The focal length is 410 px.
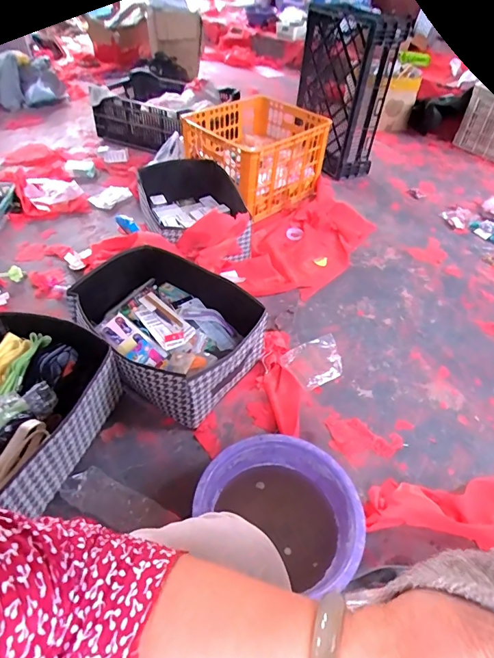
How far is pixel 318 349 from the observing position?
1105mm

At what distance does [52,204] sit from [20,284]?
485 mm

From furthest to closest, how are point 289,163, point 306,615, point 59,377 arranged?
1. point 289,163
2. point 59,377
3. point 306,615

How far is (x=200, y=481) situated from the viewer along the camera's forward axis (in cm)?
75.2

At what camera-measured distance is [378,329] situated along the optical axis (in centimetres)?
122.0

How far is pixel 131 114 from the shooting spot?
1.890 meters

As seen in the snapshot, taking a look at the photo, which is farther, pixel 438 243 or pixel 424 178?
pixel 424 178

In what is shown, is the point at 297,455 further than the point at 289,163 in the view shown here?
No

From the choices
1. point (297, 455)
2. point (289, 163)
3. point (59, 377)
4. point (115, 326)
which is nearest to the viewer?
point (297, 455)

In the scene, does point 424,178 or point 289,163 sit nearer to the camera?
point 289,163

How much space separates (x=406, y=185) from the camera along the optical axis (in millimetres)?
1926

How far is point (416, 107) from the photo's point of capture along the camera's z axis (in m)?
2.444

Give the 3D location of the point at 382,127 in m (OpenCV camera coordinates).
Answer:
(0.778, -1.161, 2.354)

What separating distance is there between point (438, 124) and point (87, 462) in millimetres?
2507

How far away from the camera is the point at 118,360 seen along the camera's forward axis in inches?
34.67

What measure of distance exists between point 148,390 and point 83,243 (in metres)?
0.768

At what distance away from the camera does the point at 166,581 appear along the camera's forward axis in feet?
0.828

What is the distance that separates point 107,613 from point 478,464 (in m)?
0.932

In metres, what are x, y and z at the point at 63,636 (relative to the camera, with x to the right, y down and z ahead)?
(-0.106, 0.177, 0.235)

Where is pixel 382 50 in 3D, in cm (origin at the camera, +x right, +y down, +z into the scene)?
(52.0, -107.1, 157.3)

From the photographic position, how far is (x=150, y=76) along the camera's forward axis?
202.2 centimetres

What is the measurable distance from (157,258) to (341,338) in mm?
557

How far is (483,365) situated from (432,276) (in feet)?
1.283
